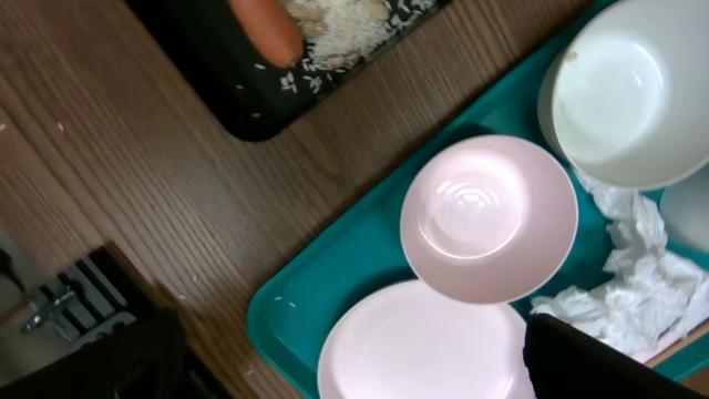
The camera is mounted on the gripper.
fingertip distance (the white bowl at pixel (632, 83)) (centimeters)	29
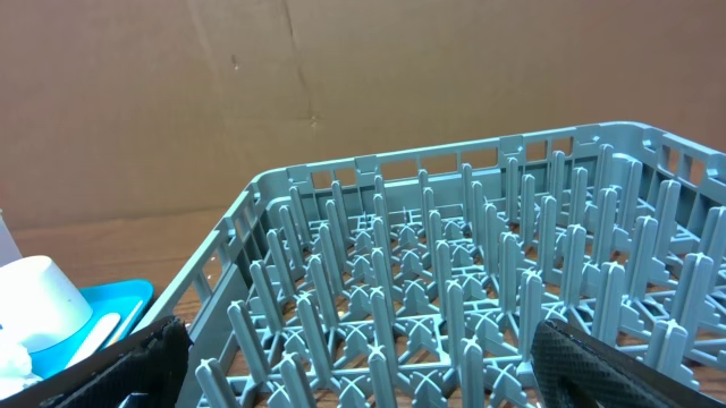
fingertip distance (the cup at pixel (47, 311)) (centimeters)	45
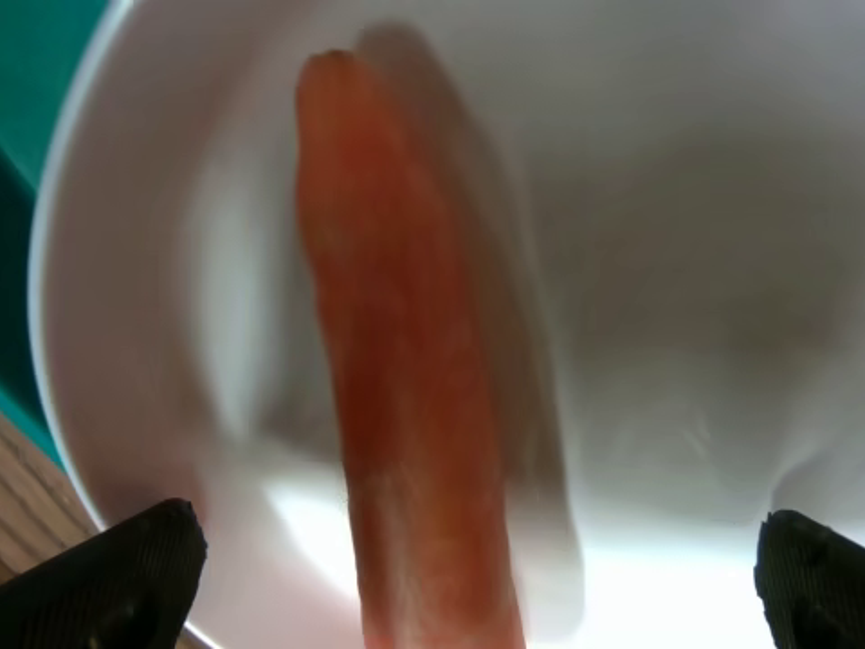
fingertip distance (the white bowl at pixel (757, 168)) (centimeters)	7
